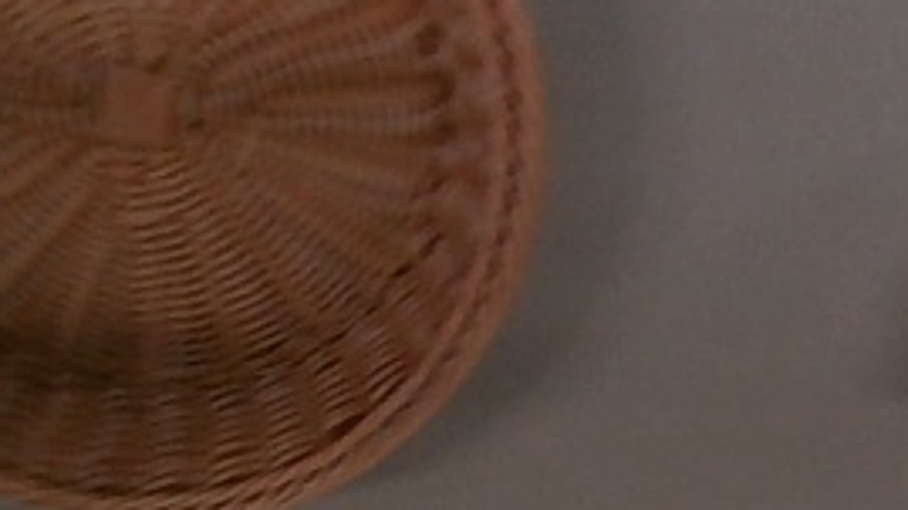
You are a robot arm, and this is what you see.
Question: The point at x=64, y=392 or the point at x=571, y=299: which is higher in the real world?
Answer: the point at x=64, y=392

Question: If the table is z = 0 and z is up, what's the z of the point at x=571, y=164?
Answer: 0 millimeters

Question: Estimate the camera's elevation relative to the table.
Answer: 495 millimeters

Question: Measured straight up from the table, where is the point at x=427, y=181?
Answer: 25 millimeters

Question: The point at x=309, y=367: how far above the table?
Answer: 26 millimeters

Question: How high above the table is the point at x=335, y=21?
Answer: 20 millimeters

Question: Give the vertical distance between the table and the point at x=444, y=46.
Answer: 35 millimeters

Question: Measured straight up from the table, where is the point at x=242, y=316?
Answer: 19 millimeters

